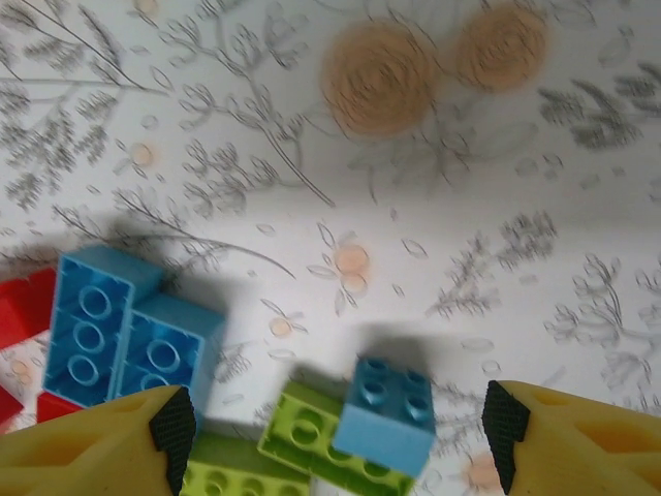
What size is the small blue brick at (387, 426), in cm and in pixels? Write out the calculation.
Real size ≈ 3.4 cm
Endpoints: (374, 462), (407, 371)
Apparent size = √((407 - 374)² + (462 - 371)²) = 97 px
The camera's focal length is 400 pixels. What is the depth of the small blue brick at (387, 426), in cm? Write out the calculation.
Distance = focal length × real size / apparent size = 400 × 3.4 / 97 = 14.0 cm
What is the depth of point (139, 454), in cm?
7.1
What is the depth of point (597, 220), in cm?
13.8
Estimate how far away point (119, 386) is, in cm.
16.2
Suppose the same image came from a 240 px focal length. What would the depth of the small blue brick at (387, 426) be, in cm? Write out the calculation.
Distance = focal length × real size / apparent size = 240 × 3.4 / 97 = 8.4 cm
